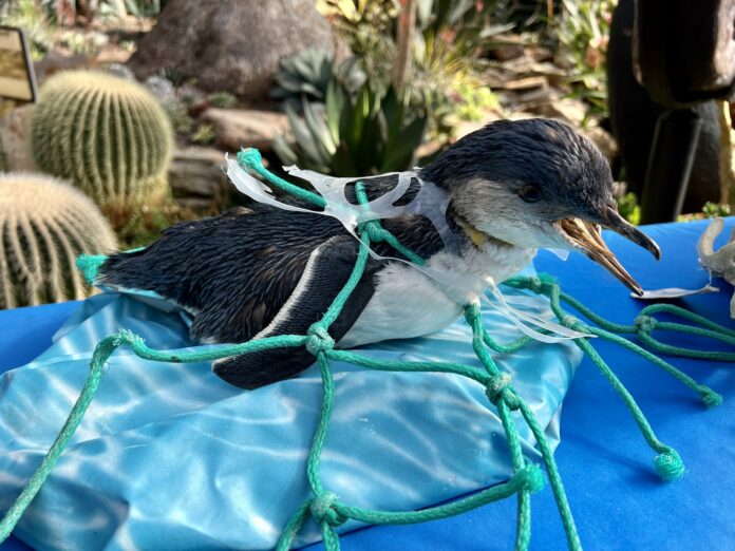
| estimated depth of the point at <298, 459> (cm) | 51.8 |
